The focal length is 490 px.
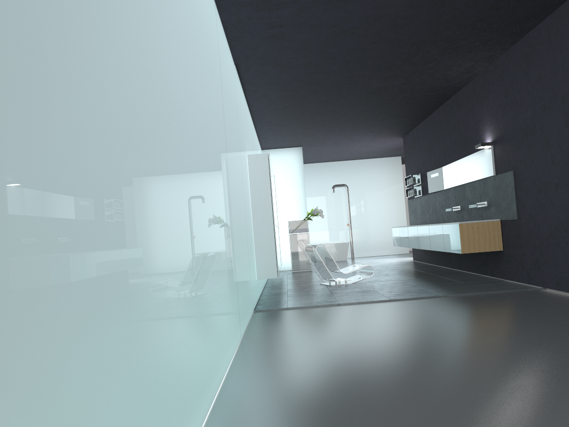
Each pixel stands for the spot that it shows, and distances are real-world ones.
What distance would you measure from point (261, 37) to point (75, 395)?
6.10 meters

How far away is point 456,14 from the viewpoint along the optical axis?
6398 millimetres

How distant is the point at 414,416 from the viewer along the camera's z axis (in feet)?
9.53

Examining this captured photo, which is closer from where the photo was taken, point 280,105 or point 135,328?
point 135,328

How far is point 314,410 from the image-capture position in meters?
3.13

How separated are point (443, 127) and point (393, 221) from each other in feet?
26.1

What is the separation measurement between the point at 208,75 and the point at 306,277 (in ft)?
27.3

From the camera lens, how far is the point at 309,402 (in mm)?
3285

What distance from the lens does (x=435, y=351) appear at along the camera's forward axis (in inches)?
171

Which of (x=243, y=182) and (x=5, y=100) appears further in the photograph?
(x=243, y=182)

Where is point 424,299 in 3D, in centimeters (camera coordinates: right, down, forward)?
(209, 112, 737)

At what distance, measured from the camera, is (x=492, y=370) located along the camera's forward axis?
12.1ft

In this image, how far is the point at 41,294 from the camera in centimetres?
120

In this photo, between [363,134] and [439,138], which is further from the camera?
[363,134]

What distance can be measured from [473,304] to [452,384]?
3.40 meters

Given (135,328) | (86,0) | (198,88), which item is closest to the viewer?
(86,0)

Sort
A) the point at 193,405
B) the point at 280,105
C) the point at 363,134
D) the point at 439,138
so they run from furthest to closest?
the point at 363,134 > the point at 439,138 > the point at 280,105 > the point at 193,405

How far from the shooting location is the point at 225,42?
20.9 feet

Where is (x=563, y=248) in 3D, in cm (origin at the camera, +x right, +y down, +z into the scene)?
(385, 34, 680)

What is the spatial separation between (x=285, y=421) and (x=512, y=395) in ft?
4.73

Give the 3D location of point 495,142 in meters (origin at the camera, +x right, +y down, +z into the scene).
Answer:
(3.71, -1.44, 8.68)

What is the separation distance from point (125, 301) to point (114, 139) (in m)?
0.60

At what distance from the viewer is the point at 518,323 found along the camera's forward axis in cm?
518
